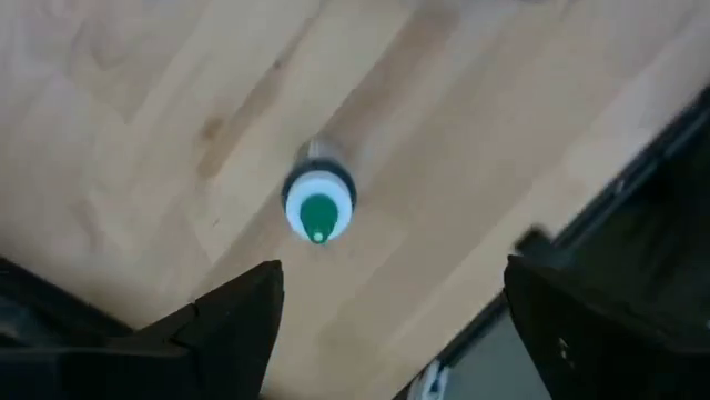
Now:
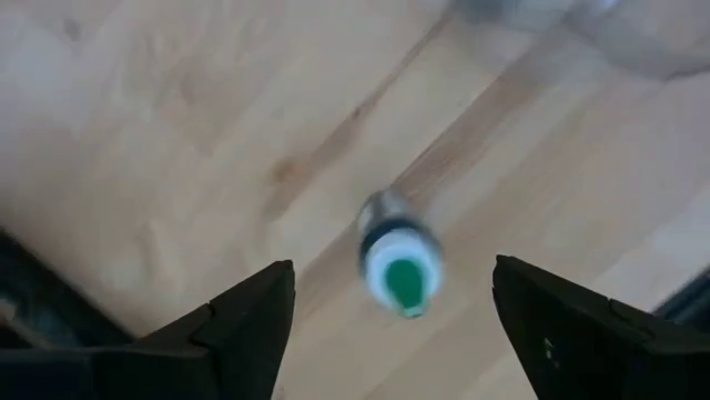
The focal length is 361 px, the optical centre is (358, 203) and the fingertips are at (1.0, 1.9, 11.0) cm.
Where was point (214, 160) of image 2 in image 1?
[139, 126]
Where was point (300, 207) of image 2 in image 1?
[235, 162]
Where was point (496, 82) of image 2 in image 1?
[407, 23]
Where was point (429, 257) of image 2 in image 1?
[343, 192]
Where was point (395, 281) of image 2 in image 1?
[307, 213]
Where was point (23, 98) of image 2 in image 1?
out of view
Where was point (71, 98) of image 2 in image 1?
out of view
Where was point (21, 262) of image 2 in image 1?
out of view
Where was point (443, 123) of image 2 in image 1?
[362, 68]
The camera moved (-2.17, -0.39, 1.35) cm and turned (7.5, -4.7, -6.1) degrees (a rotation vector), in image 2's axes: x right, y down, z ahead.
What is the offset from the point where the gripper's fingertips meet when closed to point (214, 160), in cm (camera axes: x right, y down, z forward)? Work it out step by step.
In image 1: (139, 126)
Lens distortion: small
Without the rotation = (139, 126) rotated by (-7.5, 4.7, 6.1) degrees = (188, 157)
Parallax in x = 188 − 214 = -26 px
Pixels from centre = 188 − 358 = -170 px
Depth = (focal length × move right − pixels from centre × move ahead) ÷ parallax = (361 × (-2.17) − (-170) × 1.35) ÷ (-26) = (-783.37 − (-229.5)) ÷ (-26) = -553.87 ÷ (-26) = 21.3 cm
Right of the camera = (x − centre x) × depth ÷ focal length = (214 − 358) × 21.3 ÷ 361 = -8.5 cm
Down from the camera = (y − centre y) × depth ÷ focal length = (160 − 203) × 21.3 ÷ 361 = -2.5 cm
From the fingertips = (right, down, depth) − fingertips = (-8.5, -2.5, 21.3) − (1.0, 1.9, 11.0) = (-9.5, -4.4, 10.3) cm
Would the fingertips close on that exact spot? no
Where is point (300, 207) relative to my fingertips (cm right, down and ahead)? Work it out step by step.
In image 1: (235, 162)
Lens distortion: small
Without the rotation = (235, 162) rotated by (-7.5, 4.7, 6.1) degrees = (270, 199)
Parallax in x = 270 − 300 = -30 px
Pixels from centre = 270 − 358 = -88 px
Depth = (focal length × move right − pixels from centre × move ahead) ÷ parallax = (361 × (-2.17) − (-88) × 1.35) ÷ (-30) = (-783.37 − (-118.8)) ÷ (-30) = -664.57 ÷ (-30) = 22.2 cm
Right of the camera = (x − centre x) × depth ÷ focal length = (300 − 358) × 22.2 ÷ 361 = -3.6 cm
Down from the camera = (y − centre y) × depth ÷ focal length = (207 − 203) × 22.2 ÷ 361 = 0.2 cm
From the fingertips = (right, down, depth) − fingertips = (-3.6, 0.2, 22.2) − (1.0, 1.9, 11.0) = (-4.6, -1.7, 11.2) cm
Would the fingertips close on that exact spot? no
